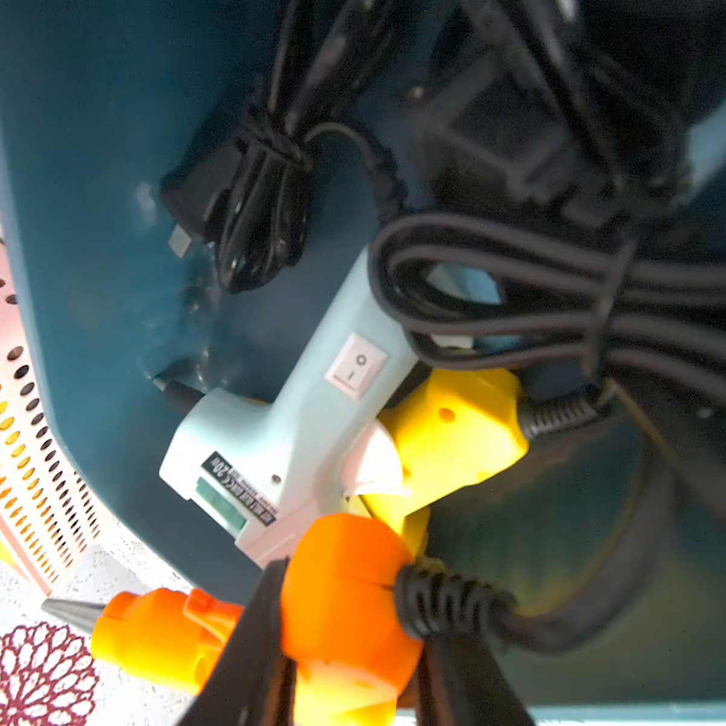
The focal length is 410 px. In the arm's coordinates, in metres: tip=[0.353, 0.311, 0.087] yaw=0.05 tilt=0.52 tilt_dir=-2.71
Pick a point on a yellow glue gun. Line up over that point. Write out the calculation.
Yellow glue gun: pixel (455, 434)
Where the gripper would land: (416, 464)
Error right in the picture ≈ 0.009 m
Error up in the picture ≈ 0.013 m
Picture right, in the arm's axes = (cos(yaw), sin(yaw)) = (cos(0.05), sin(0.05)) = (0.999, 0.050)
Picture up, in the arm's axes = (-sin(yaw), cos(yaw)) = (-0.050, 0.999)
Move = error right · picture right + error up · picture up = 0.009 · (0.999, 0.050) + 0.013 · (-0.050, 0.999) = (0.008, 0.013) m
New position = tip + move = (0.353, 0.311) + (0.008, 0.013) = (0.361, 0.324) m
Distance to move = √(0.008² + 0.013²) = 0.015 m
Lined up to begin with (within 0.02 m)? 0.015 < 0.02, so yes
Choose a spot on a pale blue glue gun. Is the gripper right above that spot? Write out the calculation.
Pale blue glue gun: pixel (279, 452)
Where the gripper would land: (416, 464)
Error right in the picture ≈ -0.035 m
Error up in the picture ≈ 0.007 m
Picture right, in the arm's axes = (cos(yaw), sin(yaw)) = (cos(0.05), sin(0.05)) = (0.999, 0.050)
Picture up, in the arm's axes = (-sin(yaw), cos(yaw)) = (-0.050, 0.999)
Move = error right · picture right + error up · picture up = -0.035 · (0.999, 0.050) + 0.007 · (-0.050, 0.999) = (-0.035, 0.005) m
New position = tip + move = (0.353, 0.311) + (-0.035, 0.005) = (0.318, 0.316) m
Distance to move = √((-0.035)² + 0.005²) = 0.035 m
Lined up (within 0.02 m)? 0.035 ≥ 0.02, so no
